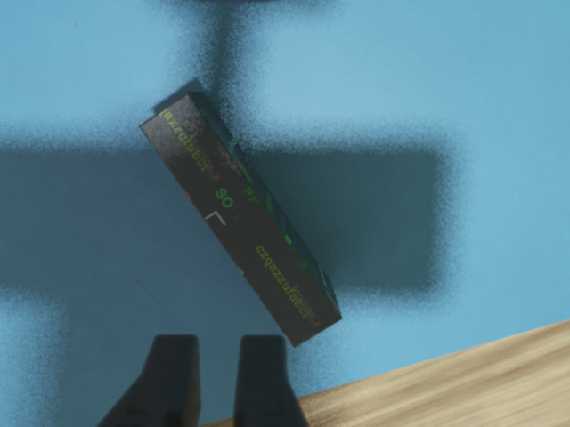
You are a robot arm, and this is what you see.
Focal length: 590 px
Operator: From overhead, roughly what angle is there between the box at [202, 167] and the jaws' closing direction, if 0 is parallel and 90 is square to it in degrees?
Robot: 56 degrees
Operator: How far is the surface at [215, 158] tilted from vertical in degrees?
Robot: 90 degrees
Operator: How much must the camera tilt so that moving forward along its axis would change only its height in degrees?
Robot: 11 degrees
